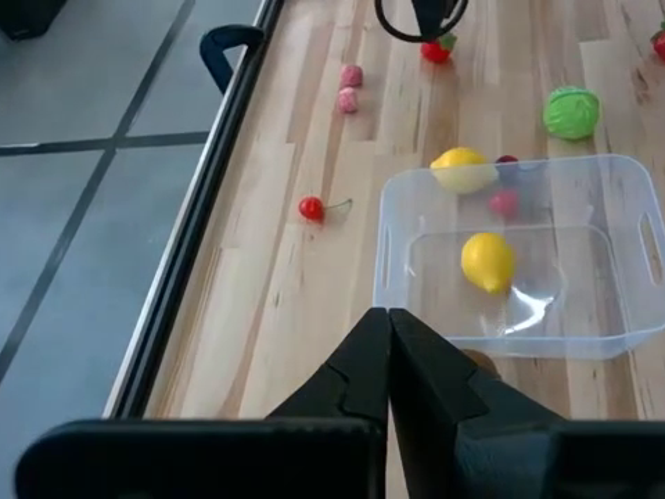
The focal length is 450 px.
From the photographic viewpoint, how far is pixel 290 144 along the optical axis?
53.3 cm

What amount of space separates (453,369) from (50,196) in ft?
7.490

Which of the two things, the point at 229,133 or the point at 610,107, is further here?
the point at 229,133

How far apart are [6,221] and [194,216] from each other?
1.924 metres

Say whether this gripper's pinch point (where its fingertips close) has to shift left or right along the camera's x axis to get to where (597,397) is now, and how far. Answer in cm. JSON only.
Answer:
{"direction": "right", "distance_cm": 17.8}

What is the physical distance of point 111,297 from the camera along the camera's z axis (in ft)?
5.251

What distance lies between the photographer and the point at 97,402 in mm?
1397

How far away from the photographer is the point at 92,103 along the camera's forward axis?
89.07 inches

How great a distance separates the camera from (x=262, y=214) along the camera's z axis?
491 mm

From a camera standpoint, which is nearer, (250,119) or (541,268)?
(541,268)

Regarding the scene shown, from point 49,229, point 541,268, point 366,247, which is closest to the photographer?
point 541,268

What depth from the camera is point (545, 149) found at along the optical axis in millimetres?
434

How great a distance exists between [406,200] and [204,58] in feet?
1.382

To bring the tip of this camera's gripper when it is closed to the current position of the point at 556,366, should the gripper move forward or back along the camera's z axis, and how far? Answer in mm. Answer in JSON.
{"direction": "forward", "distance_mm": 223}

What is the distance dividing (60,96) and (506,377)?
8.831 feet

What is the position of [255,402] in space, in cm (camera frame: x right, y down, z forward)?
(-6.5, 13.1, 38.6)

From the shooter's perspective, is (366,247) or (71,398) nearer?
(366,247)

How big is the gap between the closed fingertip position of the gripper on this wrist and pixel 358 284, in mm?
307

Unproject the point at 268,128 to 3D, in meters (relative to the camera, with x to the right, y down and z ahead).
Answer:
(-0.078, -0.150, 0.560)

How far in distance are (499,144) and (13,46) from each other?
131.48 inches

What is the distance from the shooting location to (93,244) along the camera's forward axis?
5.761ft

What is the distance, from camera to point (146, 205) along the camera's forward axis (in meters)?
1.787

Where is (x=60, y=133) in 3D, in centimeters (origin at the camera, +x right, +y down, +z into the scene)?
(-129.8, -55.3, 220.0)

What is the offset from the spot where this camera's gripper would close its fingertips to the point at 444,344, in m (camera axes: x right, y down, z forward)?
(0.005, -0.003, -0.027)

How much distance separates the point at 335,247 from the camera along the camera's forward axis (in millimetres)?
444

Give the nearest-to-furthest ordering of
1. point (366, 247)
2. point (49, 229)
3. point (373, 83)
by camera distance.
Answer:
point (366, 247), point (373, 83), point (49, 229)

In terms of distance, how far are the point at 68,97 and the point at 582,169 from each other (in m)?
2.628
